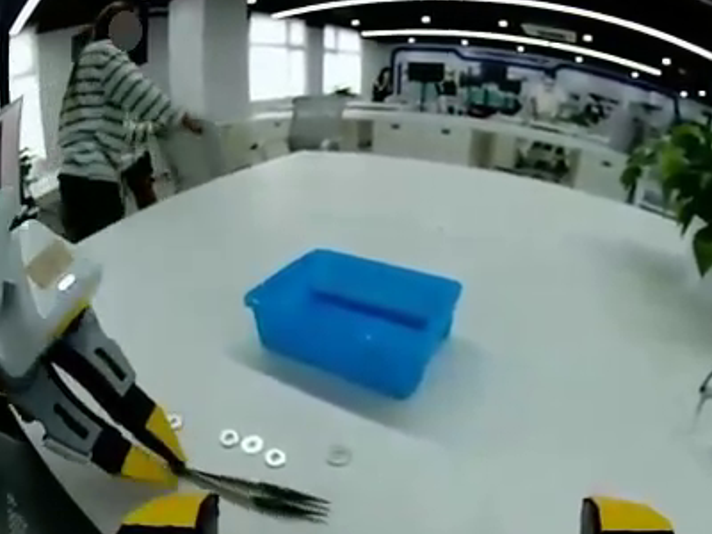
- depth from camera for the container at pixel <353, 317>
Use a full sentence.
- Measured from the camera, the container at pixel <353, 317> is 37.6 cm away.
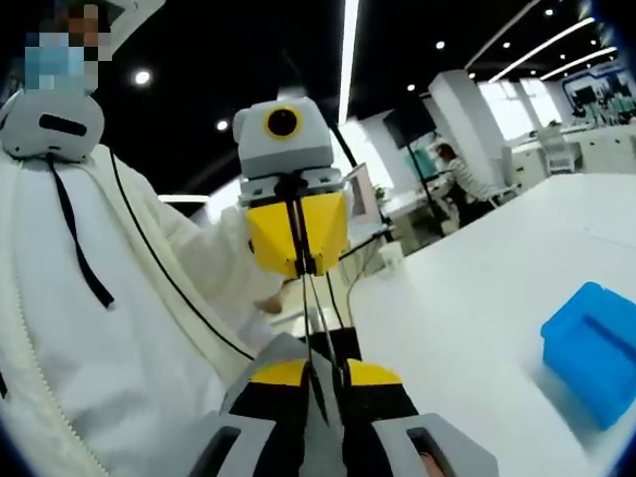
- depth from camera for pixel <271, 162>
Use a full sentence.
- Measured from the camera, pixel <271, 162> is 17.5 cm away.
